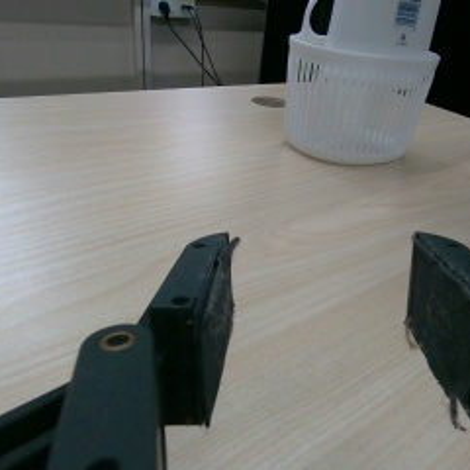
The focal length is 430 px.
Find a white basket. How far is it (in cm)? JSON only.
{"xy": [355, 102], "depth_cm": 34.9}
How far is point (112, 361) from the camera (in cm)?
6.1
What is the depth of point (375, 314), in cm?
21.8
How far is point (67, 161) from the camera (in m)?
0.322
